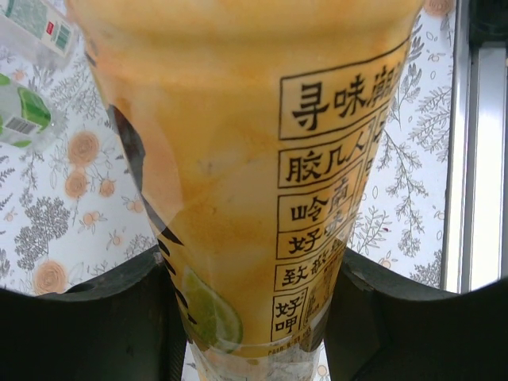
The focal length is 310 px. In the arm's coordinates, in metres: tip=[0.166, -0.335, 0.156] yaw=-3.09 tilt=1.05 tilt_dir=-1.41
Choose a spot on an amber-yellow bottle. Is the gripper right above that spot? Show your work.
Amber-yellow bottle: at (238, 159)
Going straight down, the gripper lands at: (253, 230)
Error right in the picture ≈ 0.019 m (as if seen from straight overhead; perspective puts the point's pixel left of the landing spot)
Error up in the picture ≈ 0.007 m
Picture right, in the arm's axes = (cos(yaw), sin(yaw)) = (cos(-3.09), sin(-3.09)) = (-0.999, -0.052)
Picture up, in the arm's axes = (-sin(yaw), cos(yaw)) = (0.052, -0.999)
Move = error right × picture right + error up × picture up = 0.019 × (-0.999, -0.052) + 0.007 × (0.052, -0.999) = (-0.019, -0.008) m
Goal = tip + move = (0.166, -0.335) + (-0.019, -0.008) = (0.147, -0.343) m
Length of the move = √((-0.019)² + (-0.008)²) = 0.021 m
Lined up (within 0.02 m)? 0.021 ≥ 0.02, so no
